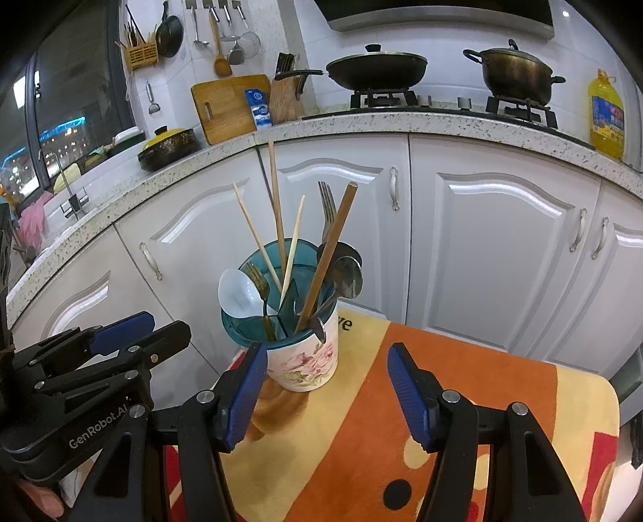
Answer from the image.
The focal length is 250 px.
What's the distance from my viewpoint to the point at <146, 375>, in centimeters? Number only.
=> 8.8
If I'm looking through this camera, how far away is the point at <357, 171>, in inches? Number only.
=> 21.5
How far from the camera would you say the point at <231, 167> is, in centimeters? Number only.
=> 59.9
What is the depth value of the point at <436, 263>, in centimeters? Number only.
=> 58.8
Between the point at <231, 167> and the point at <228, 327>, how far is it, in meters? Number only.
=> 0.550
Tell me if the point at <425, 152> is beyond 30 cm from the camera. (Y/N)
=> Y
